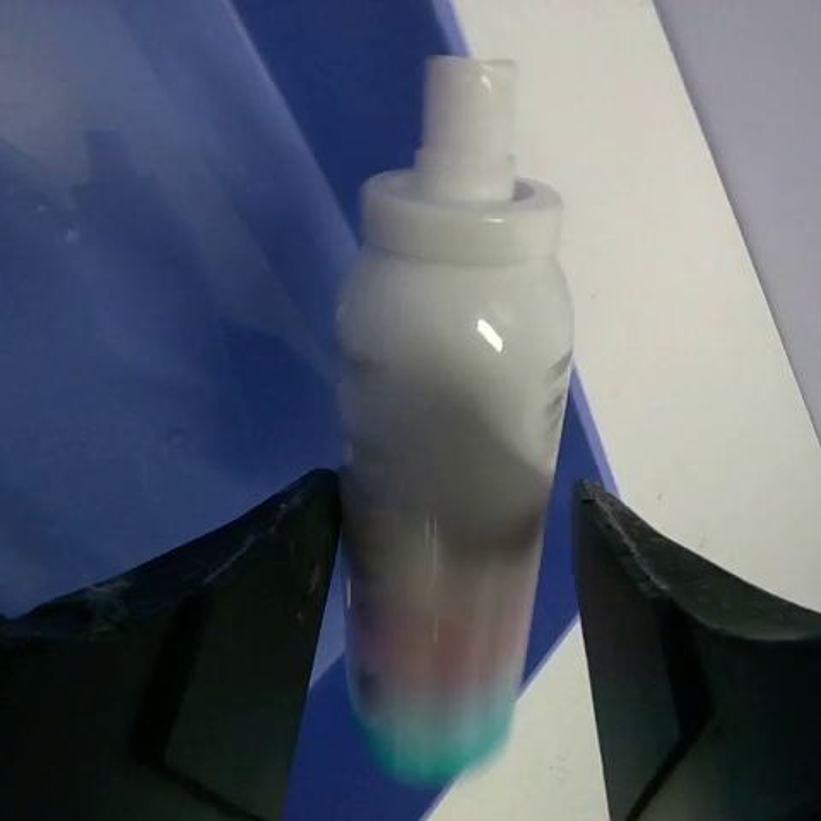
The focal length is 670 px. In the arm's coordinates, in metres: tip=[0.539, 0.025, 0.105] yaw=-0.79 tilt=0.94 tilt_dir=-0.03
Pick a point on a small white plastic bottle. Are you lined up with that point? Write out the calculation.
Small white plastic bottle: at (454, 315)
Spot straight below the gripper: (451, 491)
Error right in the image ≈ -0.019 m
Error up in the image ≈ 0.043 m
Image right, in the arm's axes = (cos(yaw), sin(yaw)) = (cos(-0.79), sin(-0.79)) = (0.704, -0.710)
Image up, in the arm's axes = (-sin(yaw), cos(yaw)) = (0.710, 0.704)
Move = error right * image right + error up * image up = -0.019 * (0.704, -0.710) + 0.043 * (0.710, 0.704) = (0.017, 0.044) m
Goal = tip + move = (0.539, 0.025) + (0.017, 0.044) = (0.556, 0.069) m
Distance to move = sqrt(0.017^2 + 0.044^2) = 0.047 m
Lined up (within 0.02 m)? 0.047 >= 0.02, so no
